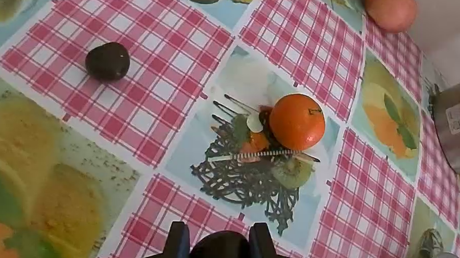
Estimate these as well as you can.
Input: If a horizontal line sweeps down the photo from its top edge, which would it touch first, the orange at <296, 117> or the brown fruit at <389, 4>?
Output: the brown fruit
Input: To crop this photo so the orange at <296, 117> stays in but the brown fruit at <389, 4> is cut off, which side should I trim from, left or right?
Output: right
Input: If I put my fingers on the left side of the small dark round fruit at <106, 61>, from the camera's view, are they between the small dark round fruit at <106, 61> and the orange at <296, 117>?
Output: no
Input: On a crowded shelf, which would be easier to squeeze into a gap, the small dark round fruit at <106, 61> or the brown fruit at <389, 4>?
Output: the small dark round fruit
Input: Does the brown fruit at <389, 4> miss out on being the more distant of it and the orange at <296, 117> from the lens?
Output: no
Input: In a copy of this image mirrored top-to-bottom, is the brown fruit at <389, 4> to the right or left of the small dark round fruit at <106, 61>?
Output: right
